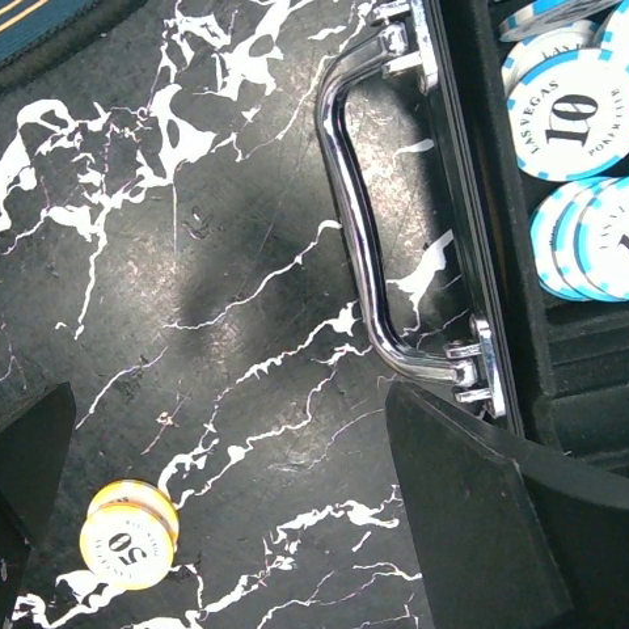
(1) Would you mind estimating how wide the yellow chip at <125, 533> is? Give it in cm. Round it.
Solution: ~4 centimetres.
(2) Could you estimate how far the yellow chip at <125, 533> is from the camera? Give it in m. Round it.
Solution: ~0.24 metres.
